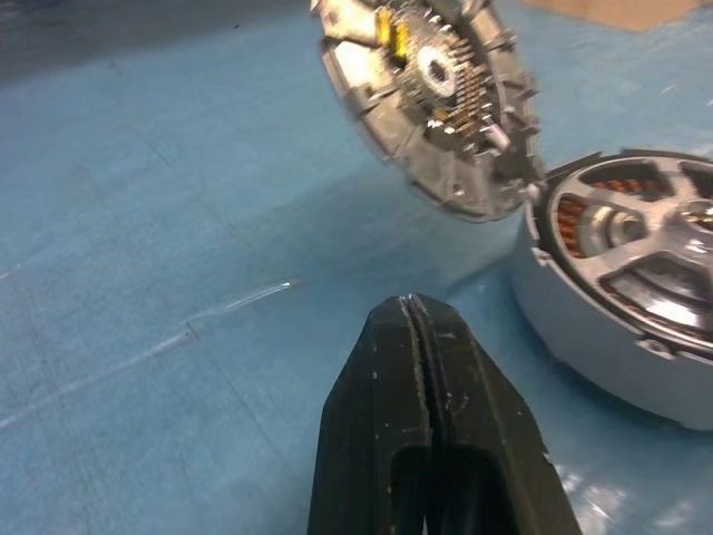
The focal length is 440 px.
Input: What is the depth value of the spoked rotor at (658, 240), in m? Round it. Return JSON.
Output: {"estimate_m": 0.12}
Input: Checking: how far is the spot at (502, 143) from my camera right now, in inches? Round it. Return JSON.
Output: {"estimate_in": 5}
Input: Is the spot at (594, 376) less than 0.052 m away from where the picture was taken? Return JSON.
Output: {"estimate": false}
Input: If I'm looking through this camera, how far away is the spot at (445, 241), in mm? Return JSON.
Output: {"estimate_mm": 169}
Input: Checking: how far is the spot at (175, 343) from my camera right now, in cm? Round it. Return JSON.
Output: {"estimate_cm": 14}
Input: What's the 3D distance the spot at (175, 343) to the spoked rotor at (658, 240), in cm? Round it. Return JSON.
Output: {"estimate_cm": 15}
